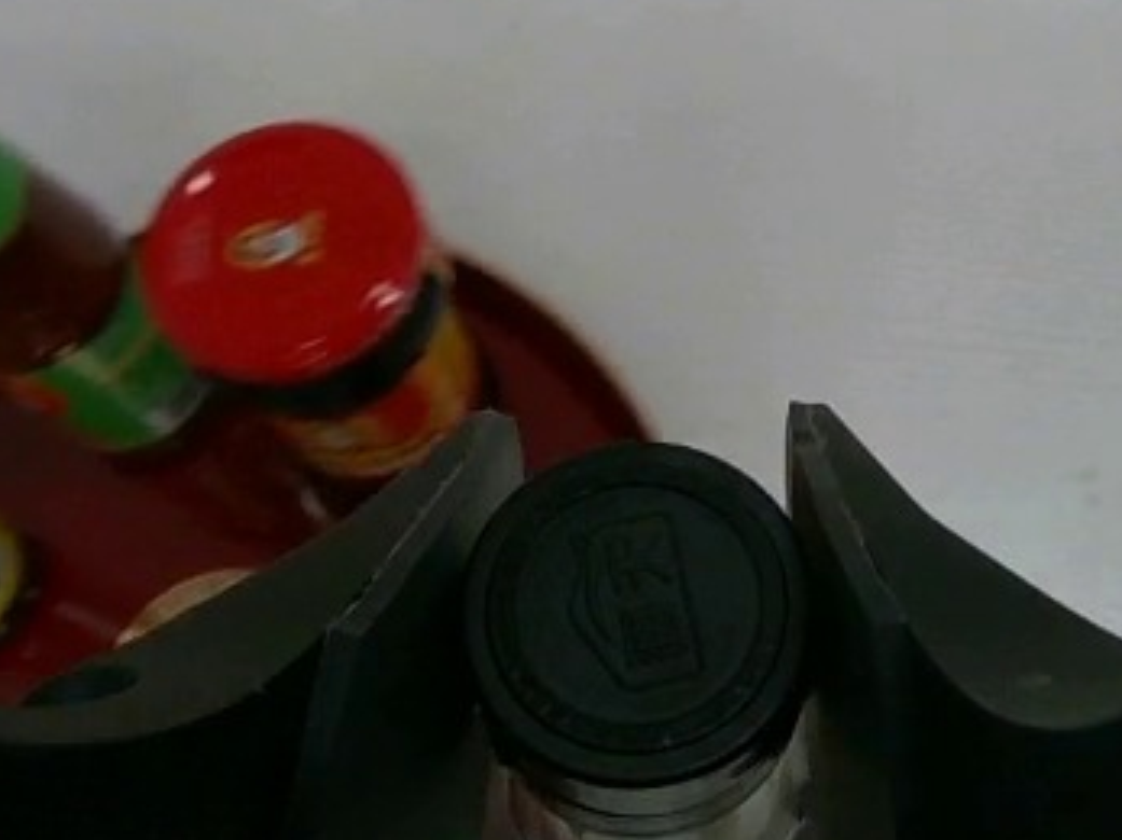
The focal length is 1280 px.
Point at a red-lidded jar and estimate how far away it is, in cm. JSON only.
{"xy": [295, 276], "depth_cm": 28.9}
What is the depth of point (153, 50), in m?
0.49
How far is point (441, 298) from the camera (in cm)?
31.3
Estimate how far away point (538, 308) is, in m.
0.41
